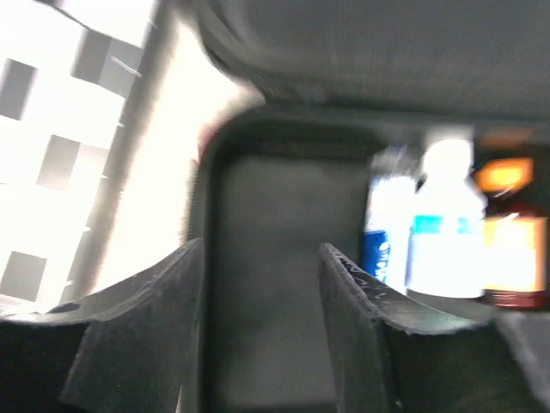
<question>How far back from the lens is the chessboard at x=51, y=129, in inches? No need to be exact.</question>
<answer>8 inches</answer>
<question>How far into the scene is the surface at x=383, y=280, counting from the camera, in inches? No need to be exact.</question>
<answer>9 inches</answer>
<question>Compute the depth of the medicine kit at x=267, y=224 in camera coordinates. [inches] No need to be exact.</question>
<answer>10 inches</answer>
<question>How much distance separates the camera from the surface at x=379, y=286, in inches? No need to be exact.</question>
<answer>4 inches</answer>
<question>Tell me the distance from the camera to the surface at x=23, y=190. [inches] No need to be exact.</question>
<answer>8 inches</answer>
